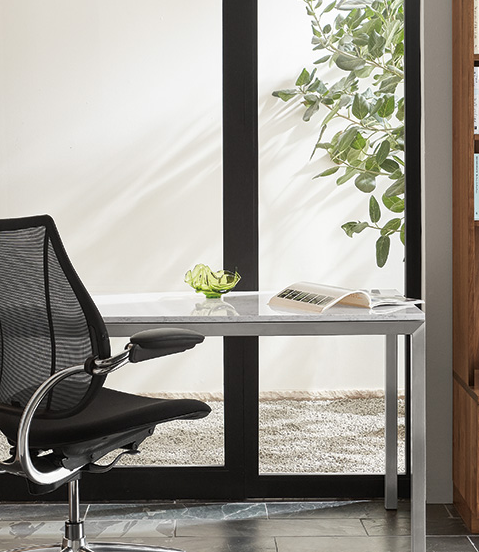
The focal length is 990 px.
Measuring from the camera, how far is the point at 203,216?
386 cm

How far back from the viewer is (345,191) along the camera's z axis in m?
3.85

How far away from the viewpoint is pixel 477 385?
11.9 ft

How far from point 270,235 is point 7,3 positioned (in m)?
1.36

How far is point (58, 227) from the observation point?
3853mm

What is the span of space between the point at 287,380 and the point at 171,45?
1.39m

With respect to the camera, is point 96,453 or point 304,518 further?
point 304,518

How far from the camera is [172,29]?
3.78 m

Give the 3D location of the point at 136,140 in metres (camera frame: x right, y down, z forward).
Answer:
(-0.40, -0.53, 3.80)

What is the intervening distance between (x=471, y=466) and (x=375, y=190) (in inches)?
42.8

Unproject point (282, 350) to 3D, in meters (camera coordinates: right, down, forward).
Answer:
(0.17, 0.29, 3.92)

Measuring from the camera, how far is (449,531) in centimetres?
362

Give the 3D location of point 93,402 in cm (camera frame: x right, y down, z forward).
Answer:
(-44, 38, 299)

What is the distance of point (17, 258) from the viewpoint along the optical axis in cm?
269

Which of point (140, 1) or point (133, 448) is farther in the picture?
point (140, 1)

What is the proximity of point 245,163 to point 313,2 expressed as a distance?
26.5 inches

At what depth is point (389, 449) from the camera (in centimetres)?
385

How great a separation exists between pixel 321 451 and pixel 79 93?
5.56ft

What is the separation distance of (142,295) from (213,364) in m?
0.43

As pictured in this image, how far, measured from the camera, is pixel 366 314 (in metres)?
3.28
